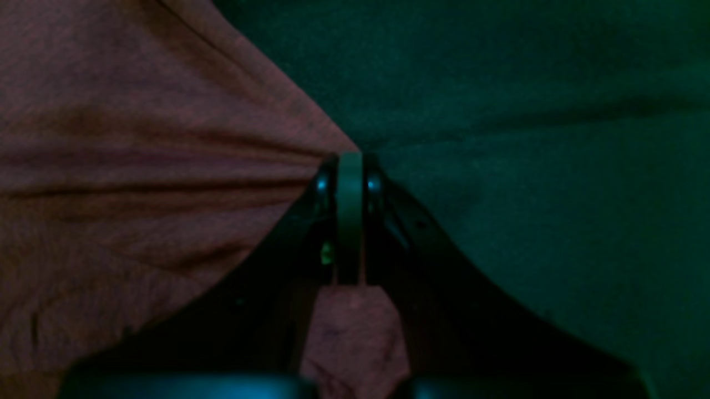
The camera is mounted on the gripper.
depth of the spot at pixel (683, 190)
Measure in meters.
0.15 meters.
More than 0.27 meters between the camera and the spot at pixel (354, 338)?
No.
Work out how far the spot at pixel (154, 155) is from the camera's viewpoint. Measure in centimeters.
11 centimeters.
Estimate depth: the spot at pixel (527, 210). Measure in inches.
5 inches.
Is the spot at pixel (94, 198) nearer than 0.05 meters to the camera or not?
No.
